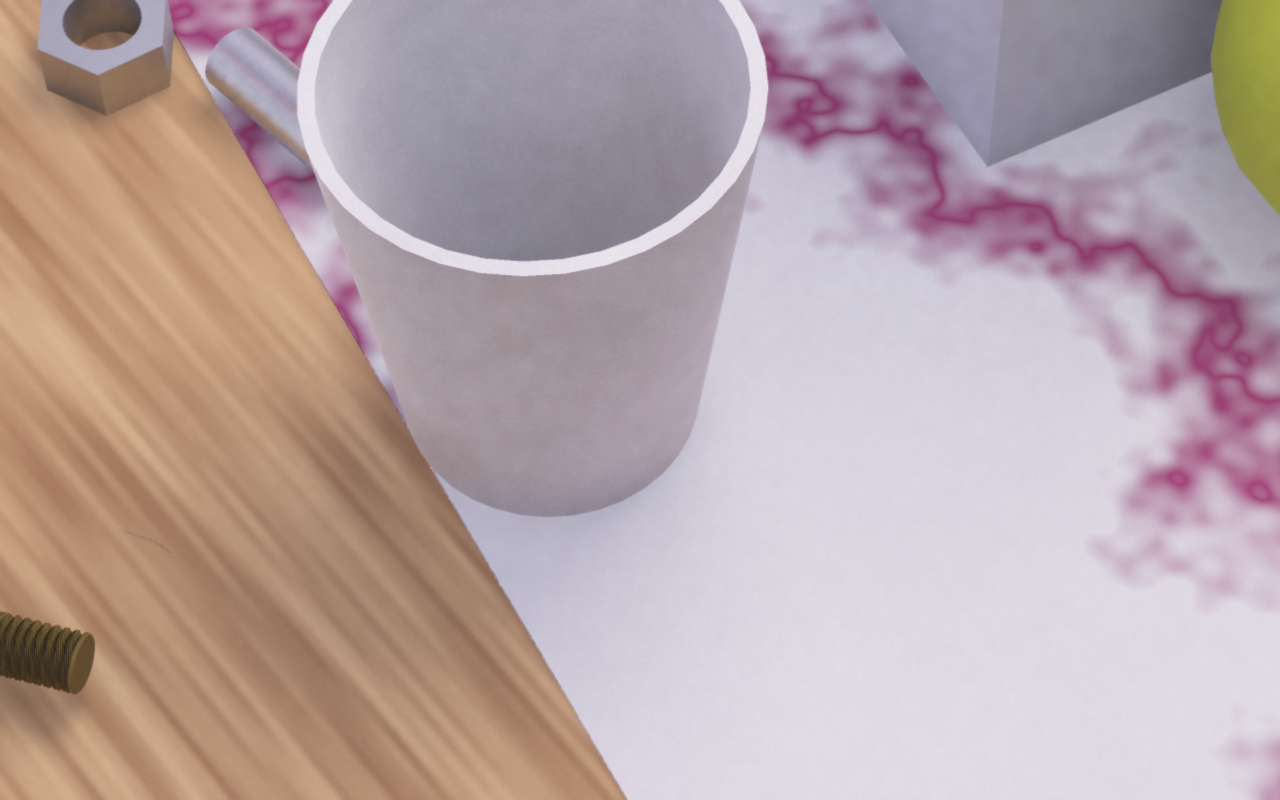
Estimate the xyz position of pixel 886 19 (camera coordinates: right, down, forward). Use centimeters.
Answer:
(5.1, -7.9, 76.8)

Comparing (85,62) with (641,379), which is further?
(85,62)

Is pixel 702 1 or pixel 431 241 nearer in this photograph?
pixel 702 1

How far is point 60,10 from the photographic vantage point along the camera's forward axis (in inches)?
29.92

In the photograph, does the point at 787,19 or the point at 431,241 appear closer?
the point at 431,241

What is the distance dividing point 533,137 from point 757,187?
0.063 m

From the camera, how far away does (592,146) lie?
0.702 m

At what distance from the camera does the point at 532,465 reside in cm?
68.3

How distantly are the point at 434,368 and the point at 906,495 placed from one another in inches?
3.99

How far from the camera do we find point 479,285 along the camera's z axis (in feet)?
2.042

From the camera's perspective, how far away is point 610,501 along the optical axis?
70.2 centimetres

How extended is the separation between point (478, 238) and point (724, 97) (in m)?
0.076

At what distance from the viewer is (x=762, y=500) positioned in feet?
2.308

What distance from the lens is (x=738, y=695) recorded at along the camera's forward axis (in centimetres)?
67.9

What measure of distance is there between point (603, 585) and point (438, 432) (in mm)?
43

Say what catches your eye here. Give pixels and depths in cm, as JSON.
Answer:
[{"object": "nut", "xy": [108, 68], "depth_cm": 75.1}, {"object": "cup", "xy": [539, 181], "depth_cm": 71.0}]

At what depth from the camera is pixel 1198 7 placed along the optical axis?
2.429 ft

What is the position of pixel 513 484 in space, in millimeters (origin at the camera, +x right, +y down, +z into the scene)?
(-24, 16, 691)
